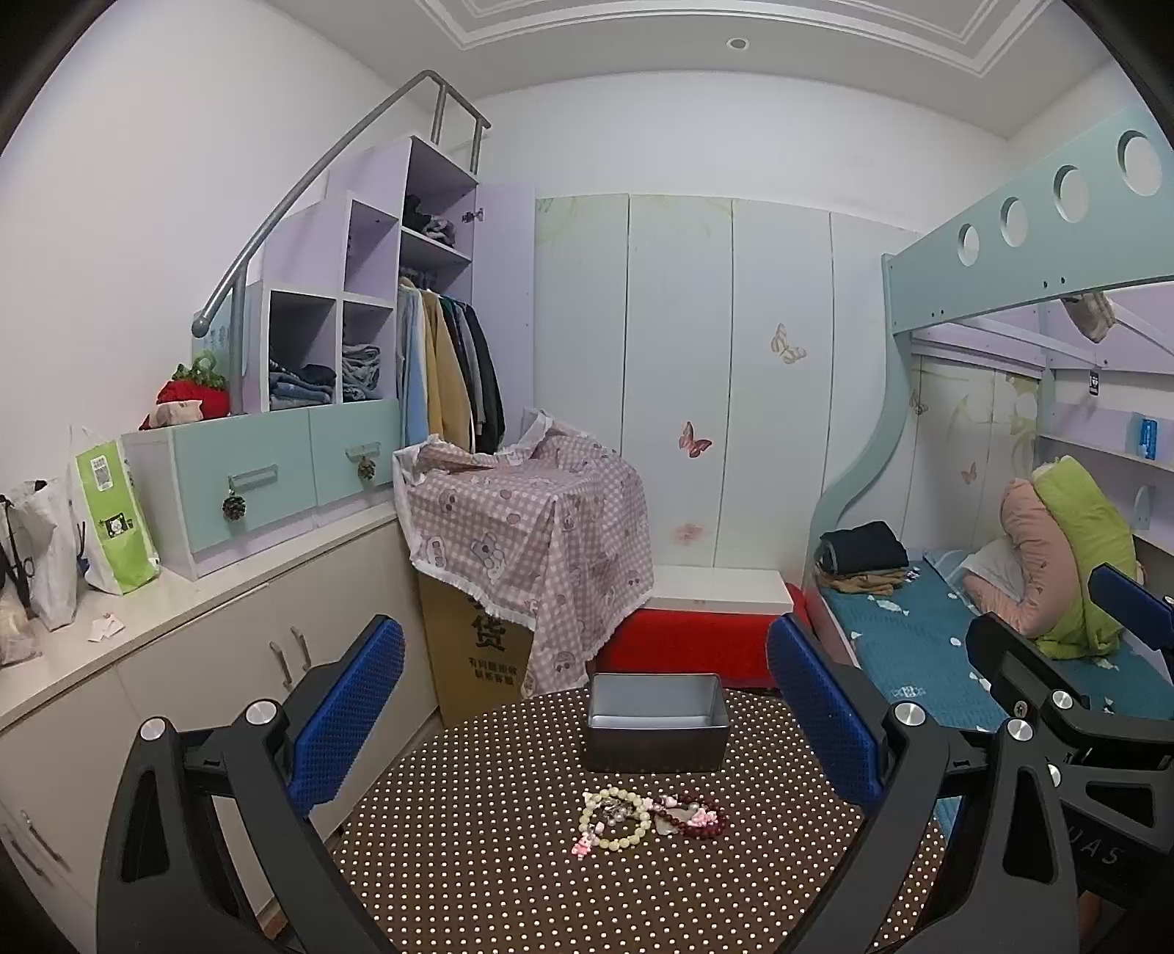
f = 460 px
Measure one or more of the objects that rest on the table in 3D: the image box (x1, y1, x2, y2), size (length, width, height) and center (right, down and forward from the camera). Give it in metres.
1. gray metal box: [584, 674, 729, 773]; [0.138, 0.082, 0.070]; [0.072, 0.266, 0.424] m

